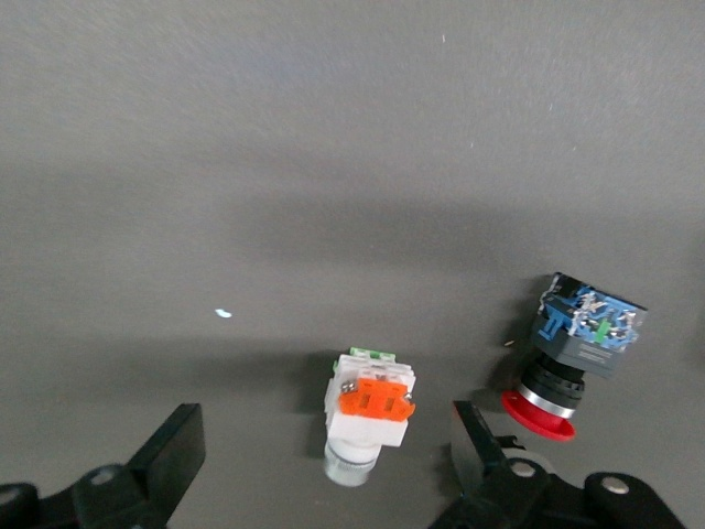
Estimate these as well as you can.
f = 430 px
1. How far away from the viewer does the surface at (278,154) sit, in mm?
183 mm from the camera.
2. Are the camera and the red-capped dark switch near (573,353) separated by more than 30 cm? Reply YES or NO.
NO.
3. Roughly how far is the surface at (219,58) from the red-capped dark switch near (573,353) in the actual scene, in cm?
I'd say 20.0 cm.
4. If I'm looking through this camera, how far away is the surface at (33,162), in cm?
The depth is 17.2 cm.
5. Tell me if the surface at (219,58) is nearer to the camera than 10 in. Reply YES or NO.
YES.
